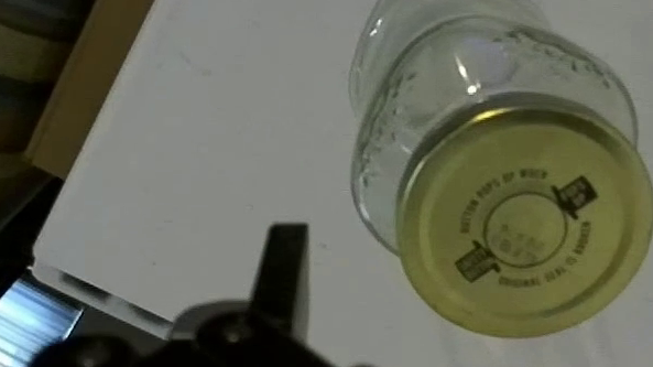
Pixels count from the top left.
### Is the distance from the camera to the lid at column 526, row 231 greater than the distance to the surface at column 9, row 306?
No.

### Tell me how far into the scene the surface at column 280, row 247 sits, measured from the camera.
Approximately 14.4 centimeters.

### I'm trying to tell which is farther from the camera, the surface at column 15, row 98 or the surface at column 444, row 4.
The surface at column 15, row 98.

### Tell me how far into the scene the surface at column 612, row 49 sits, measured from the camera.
Approximately 36.0 centimeters.

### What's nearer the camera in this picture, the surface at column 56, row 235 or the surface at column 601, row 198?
The surface at column 601, row 198.

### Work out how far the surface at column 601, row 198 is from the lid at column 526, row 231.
Approximately 2.0 centimeters.

